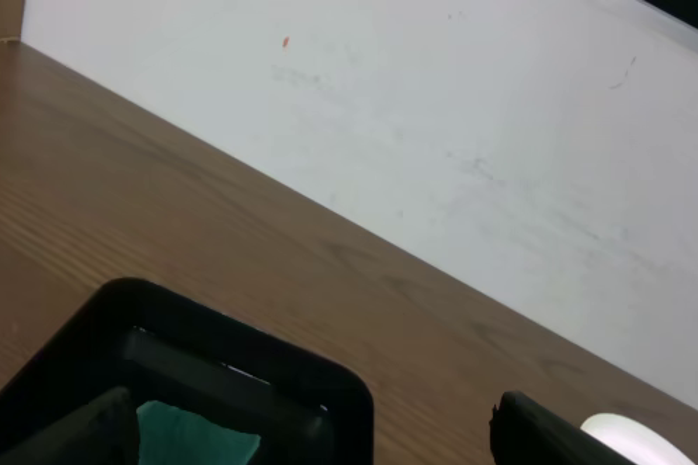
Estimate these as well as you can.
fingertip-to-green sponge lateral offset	6 centimetres to the left
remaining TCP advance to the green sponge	9 centimetres
